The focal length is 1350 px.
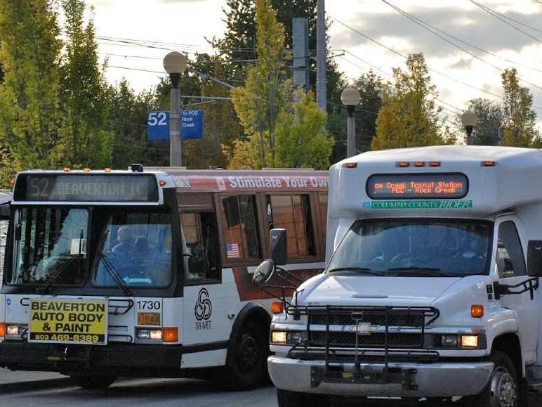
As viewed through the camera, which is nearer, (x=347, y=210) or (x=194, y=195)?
(x=347, y=210)

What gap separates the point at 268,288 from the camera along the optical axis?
18.3 meters

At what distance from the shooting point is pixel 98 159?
1350 inches

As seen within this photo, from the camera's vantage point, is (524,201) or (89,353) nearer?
(524,201)

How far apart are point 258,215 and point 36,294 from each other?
130 inches

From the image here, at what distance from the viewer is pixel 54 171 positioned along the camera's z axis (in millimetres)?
17112

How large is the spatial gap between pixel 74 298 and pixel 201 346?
167 centimetres

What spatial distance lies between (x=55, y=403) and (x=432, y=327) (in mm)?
6261

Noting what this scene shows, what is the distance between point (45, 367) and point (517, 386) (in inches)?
257

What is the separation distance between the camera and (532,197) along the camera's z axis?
13.2m

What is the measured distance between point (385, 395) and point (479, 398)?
0.88m

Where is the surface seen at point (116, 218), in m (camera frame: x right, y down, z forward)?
(-1.93, 0.18, 16.85)

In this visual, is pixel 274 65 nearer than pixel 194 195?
No

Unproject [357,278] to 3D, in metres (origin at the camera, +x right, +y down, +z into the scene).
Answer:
(0.81, 0.70, 12.66)

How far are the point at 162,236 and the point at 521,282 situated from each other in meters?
5.38

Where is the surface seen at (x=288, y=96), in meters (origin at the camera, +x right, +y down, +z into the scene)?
(0.49, -3.07, 38.74)

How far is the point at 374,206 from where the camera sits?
13.3 meters

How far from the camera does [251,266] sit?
18033 millimetres

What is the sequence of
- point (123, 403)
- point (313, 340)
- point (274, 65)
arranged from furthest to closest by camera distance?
point (274, 65)
point (123, 403)
point (313, 340)

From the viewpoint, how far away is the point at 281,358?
12.5 metres

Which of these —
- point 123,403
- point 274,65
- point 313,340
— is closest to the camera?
point 313,340

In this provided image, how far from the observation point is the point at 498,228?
42.4 feet

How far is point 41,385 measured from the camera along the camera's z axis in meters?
18.5
